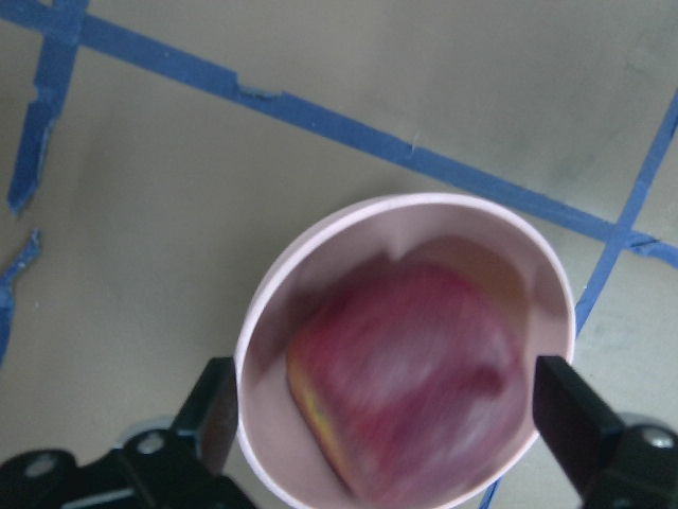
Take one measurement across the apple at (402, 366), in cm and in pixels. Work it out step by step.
Actual size: about 8.4 cm
Endpoints: (349, 278), (470, 480)
Apparent size = sqrt((470 - 349)^2 + (480 - 278)^2) = 235 px
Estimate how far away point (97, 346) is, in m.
0.187
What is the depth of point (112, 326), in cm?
18.6
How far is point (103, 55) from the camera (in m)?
0.160
